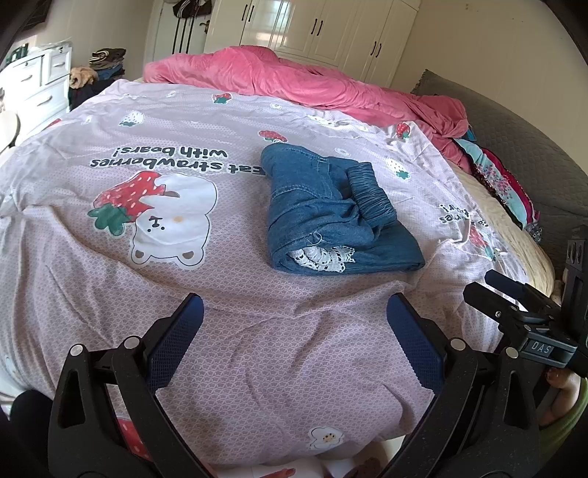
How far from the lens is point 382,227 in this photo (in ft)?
0.836

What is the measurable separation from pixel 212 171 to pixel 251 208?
92 millimetres

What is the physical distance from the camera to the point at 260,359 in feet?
0.459

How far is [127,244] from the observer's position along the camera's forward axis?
0.165 m

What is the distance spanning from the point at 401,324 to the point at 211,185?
0.829ft

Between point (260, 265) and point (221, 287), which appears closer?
point (221, 287)

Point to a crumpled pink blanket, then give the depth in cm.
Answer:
(294,81), 70.7 cm

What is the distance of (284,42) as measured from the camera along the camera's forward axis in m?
1.899

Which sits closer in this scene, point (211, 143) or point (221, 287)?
point (221, 287)

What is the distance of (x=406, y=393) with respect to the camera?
13.9 cm

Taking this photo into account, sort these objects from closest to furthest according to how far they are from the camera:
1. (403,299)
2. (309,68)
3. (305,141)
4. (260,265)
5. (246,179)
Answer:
(403,299) → (260,265) → (246,179) → (305,141) → (309,68)

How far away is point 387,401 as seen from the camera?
0.135 meters

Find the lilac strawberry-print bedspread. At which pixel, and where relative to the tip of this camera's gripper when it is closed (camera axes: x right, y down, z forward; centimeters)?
(146, 257), offset (-12.6, -1.5, 3.4)

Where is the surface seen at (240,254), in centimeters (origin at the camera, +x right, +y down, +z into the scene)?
(-4.7, 1.8, 19.7)

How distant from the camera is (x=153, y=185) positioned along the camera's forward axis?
234 mm

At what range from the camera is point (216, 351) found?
0.135 m

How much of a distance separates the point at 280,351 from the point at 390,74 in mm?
3327

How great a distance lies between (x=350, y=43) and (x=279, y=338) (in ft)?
10.022

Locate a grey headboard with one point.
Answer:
(521,139)

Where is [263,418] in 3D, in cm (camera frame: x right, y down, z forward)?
(-2.1, 12.3, 11.3)
